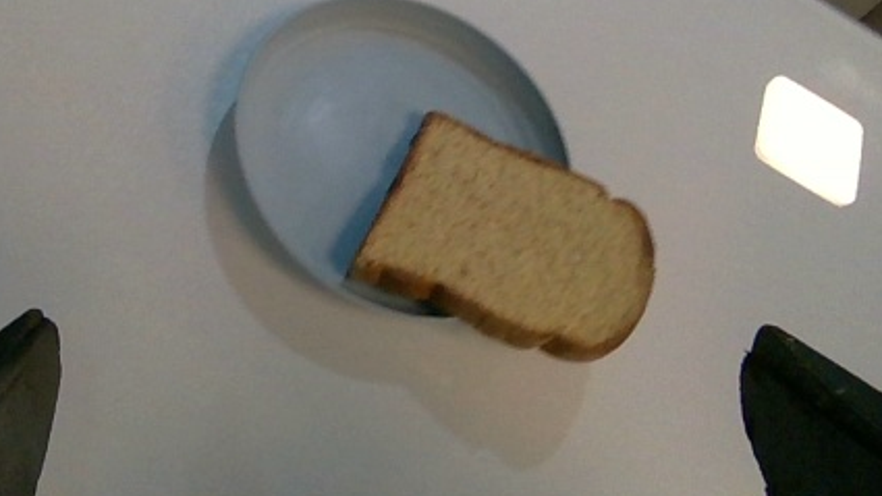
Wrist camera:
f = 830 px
Laterally, the bread lies away from the gripper tips by 87 mm right.
Relative to the jaws, the side-to-side position of the plate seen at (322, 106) is 7 mm left.
The gripper's remaining advance to be level with the plate is 349 mm.
In the pointing direction, the distance still to close between the jaws and the bread is 264 mm.
